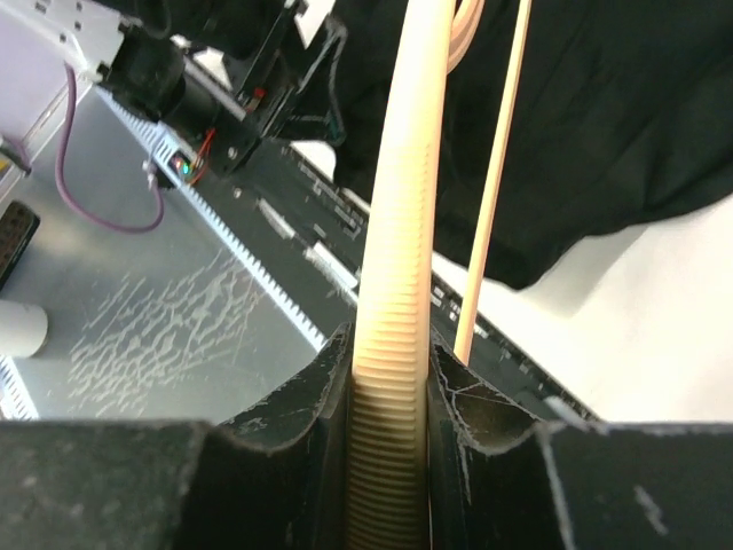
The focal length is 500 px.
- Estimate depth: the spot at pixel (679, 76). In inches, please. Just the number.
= 15.3
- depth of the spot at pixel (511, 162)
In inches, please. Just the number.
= 17.3
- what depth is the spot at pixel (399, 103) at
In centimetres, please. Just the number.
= 11.0
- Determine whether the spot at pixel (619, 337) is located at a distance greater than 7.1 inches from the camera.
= Yes
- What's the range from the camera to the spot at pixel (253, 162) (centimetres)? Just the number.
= 59.8
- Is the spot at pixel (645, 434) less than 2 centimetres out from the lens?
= No
